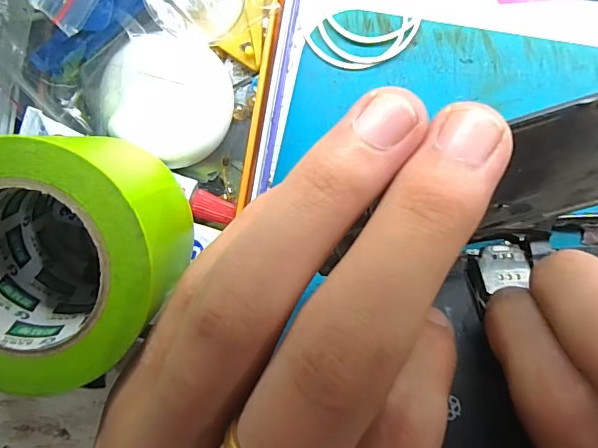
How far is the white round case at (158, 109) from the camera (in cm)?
15.2
